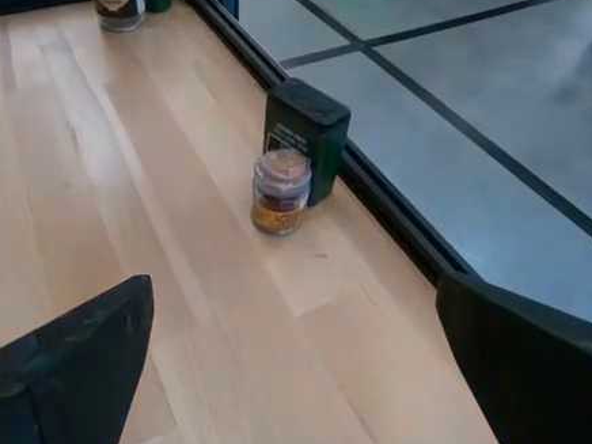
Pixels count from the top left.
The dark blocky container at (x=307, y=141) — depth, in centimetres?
31.5 cm
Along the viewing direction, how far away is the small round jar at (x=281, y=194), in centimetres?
30.5 cm
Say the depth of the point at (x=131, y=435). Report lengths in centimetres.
23.2 cm
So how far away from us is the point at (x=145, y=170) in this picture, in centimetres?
36.2 cm
